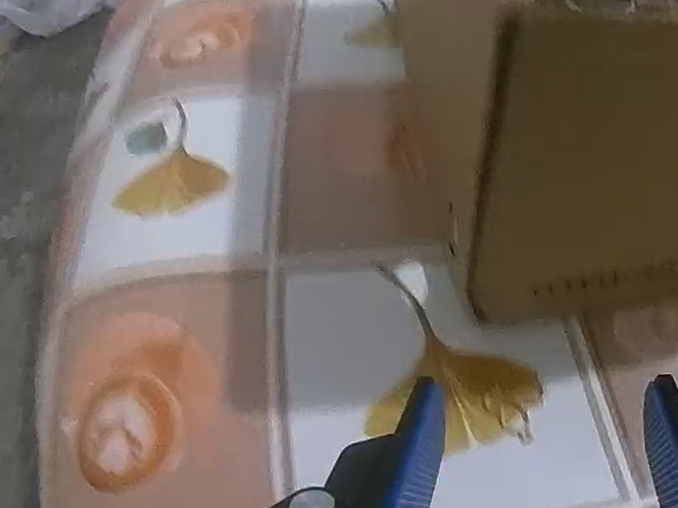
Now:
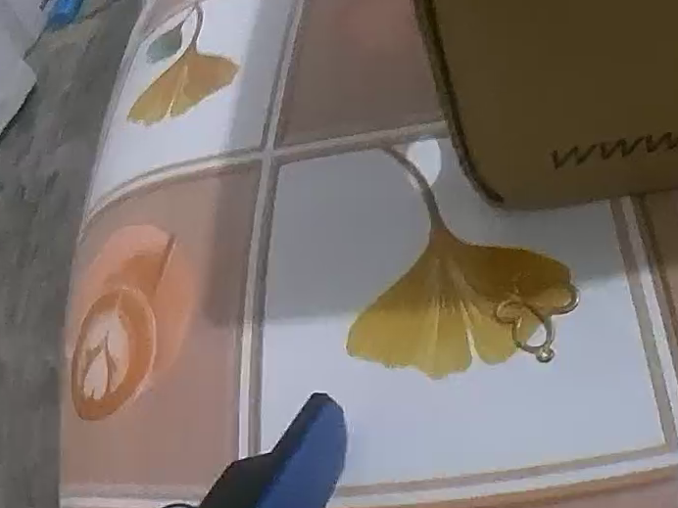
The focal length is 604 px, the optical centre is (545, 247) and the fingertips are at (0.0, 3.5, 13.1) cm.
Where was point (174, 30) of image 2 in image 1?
[156, 126]
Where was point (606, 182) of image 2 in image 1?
[559, 305]
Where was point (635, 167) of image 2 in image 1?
[585, 296]
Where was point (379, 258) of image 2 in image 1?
[383, 361]
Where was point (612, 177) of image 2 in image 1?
[565, 302]
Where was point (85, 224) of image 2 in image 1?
[71, 302]
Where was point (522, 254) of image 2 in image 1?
[501, 361]
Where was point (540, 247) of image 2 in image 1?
[513, 355]
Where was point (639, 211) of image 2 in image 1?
[584, 328]
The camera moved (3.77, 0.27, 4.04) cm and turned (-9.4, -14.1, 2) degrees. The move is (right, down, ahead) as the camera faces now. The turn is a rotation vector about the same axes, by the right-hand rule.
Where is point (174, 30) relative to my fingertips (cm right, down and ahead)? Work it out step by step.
Same point in image 1: (156, 126)
Lens distortion: large, but it mostly cancels out here
Corrected for the turn = (156, 126) rotated by (9.4, 14.1, -2) degrees = (324, 49)
Disparity in x = 324 - 174 = 150 px
Pixels from centre = 324 - 545 = -221 px
Depth = (focal length * move right - pixels from centre * move ahead) / disparity = (604 * 3.77 - (-221) * 4.04) / 150 = (2277.08 - (-892.84)) / 150 = 3169.92 / 150 = 21.1 cm
Right of the camera: about -15.9 cm
Down from the camera: about -9.3 cm
Offset = (right, down, depth) - fingertips = (-15.9, -9.3, 21.1) - (0.0, 3.5, 13.1) = (-15.9, -12.8, 8.0) cm
Would the fingertips close on that exact spot? no
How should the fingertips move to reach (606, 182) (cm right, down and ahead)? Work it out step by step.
Same point in image 1: (559, 305)
Lens distortion: small
Corrected for the turn = (559, 305) rotated by (9.4, 14.1, -2) degrees = (712, 202)
Disparity in x = 712 - 606 = 106 px
Pixels from centre = 712 - 545 = 167 px
Depth = (focal length * move right - pixels from centre * move ahead) / disparity = (604 * 3.77 - 167 * 4.04) / 106 = (2277.08 - 674.68) / 106 = 1602.4 / 106 = 15.1 cm
Right of the camera = (x - centre x) * depth / focal length = (606 - 545) * 15.1 / 604 = 1.5 cm
Down from the camera = (y - centre y) * depth / focal length = (182 - 247) * 15.1 / 604 = -1.6 cm
Offset = (right, down, depth) - fingertips = (1.5, -1.6, 15.1) - (0.0, 3.5, 13.1) = (1.5, -5.1, 2.0) cm
Would the fingertips close on that exact spot? no
